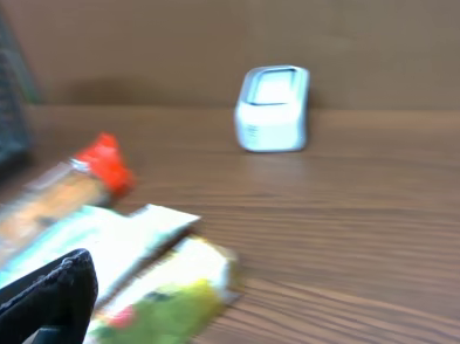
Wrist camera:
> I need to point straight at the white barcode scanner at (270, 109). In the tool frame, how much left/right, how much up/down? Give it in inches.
You'd move 0.5 inches to the left and 4.8 inches down.
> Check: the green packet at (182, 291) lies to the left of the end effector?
yes
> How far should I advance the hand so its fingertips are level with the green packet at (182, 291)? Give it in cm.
14.2 centimetres in the pointing direction.
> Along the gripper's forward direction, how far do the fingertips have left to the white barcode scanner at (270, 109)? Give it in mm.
That'd be 429 millimetres.
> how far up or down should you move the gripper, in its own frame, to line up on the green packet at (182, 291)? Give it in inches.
In the tool frame, the vertical correction needed to align with the green packet at (182, 291) is 6.4 inches down.
